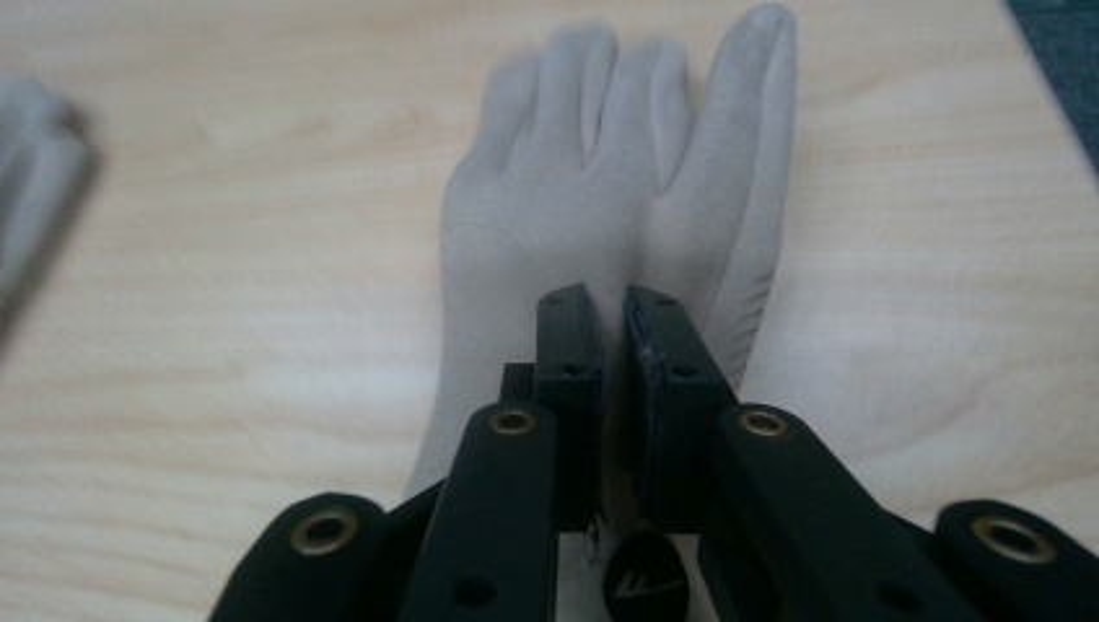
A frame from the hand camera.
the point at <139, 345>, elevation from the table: 0.0 inches
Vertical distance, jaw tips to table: 1.1 inches
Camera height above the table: 5.1 inches
